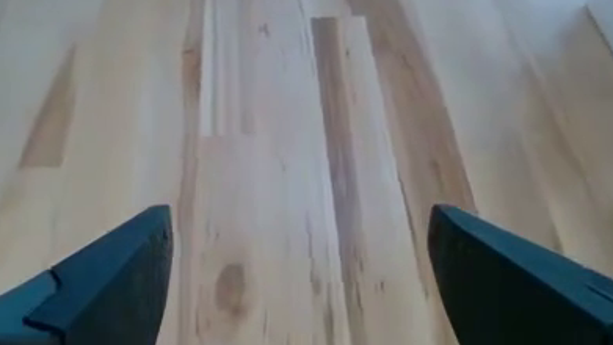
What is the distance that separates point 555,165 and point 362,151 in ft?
0.410

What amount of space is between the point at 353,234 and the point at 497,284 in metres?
0.231

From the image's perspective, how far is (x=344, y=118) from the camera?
360mm

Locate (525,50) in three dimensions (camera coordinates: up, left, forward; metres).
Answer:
(0.094, -0.167, 0.401)

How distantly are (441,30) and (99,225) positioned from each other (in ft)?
0.968

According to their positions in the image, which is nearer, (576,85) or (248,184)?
(248,184)

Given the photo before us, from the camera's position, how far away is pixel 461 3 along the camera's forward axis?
42.6 centimetres

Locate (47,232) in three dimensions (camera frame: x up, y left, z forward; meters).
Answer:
(-0.038, 0.162, 0.305)

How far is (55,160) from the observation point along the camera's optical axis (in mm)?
332

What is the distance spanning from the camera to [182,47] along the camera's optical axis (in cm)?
39.0

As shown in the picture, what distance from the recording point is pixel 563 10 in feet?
1.400

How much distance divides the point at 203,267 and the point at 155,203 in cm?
5.4

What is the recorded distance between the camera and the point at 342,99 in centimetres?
36.9

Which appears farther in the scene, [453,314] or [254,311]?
[254,311]

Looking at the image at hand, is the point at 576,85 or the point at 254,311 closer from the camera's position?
the point at 254,311

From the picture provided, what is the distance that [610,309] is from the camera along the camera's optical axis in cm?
6.9

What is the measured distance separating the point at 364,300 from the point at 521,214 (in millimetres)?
114

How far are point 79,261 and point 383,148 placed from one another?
0.947ft

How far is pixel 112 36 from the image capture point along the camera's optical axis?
0.394 metres

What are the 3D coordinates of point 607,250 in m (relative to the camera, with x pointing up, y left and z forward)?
(-0.045, -0.176, 0.319)

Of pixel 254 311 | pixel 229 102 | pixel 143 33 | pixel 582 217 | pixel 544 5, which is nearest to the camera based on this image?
pixel 254 311

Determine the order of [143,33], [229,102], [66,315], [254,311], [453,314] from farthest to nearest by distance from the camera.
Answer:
[143,33] > [229,102] > [254,311] > [453,314] > [66,315]

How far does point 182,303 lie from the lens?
11.36 inches
